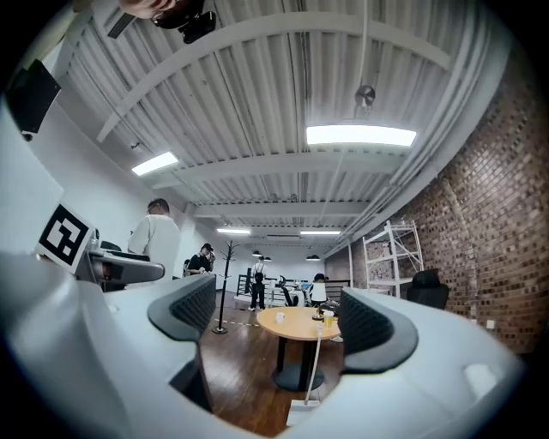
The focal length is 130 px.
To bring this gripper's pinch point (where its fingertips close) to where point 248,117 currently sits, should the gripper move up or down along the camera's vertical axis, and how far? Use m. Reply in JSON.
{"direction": "up", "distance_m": 1.304}

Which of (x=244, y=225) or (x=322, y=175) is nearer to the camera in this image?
(x=322, y=175)

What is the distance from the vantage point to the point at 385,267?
2.260m

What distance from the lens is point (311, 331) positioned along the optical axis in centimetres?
78.9

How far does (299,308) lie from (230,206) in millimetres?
2967

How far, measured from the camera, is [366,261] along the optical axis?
221.8cm

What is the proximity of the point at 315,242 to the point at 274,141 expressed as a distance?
4.609 m

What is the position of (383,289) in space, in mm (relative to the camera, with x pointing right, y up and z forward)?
(2443, -1671, 2167)

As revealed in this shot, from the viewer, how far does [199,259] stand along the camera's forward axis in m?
2.118

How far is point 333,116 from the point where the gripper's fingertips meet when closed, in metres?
1.864

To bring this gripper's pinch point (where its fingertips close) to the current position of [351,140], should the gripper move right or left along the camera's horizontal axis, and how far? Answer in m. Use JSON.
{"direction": "right", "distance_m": 0.688}

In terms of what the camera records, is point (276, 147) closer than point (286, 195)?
Yes

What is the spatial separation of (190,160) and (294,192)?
2214 millimetres

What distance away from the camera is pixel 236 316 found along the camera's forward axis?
2.471 m

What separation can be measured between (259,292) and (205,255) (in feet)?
6.492

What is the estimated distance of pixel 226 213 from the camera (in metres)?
3.415

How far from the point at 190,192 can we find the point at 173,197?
1.821 feet

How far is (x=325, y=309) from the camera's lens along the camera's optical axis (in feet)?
3.947

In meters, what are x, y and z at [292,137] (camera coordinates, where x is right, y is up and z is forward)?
(0.224, 1.091, 1.627)

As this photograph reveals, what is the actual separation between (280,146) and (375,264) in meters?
3.480

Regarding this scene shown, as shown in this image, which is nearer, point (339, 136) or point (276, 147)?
point (339, 136)

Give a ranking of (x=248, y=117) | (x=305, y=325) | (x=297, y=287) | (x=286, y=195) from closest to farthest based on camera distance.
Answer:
(x=305, y=325) → (x=248, y=117) → (x=286, y=195) → (x=297, y=287)

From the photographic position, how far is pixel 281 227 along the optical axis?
4.935m

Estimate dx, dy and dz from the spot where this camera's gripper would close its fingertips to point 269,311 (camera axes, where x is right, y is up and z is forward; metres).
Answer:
(-0.065, -1.060, 1.182)

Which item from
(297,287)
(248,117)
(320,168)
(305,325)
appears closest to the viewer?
(305,325)

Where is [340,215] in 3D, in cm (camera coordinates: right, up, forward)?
(155.6, 0.3, 289.1)

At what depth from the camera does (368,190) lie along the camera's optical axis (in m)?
2.486
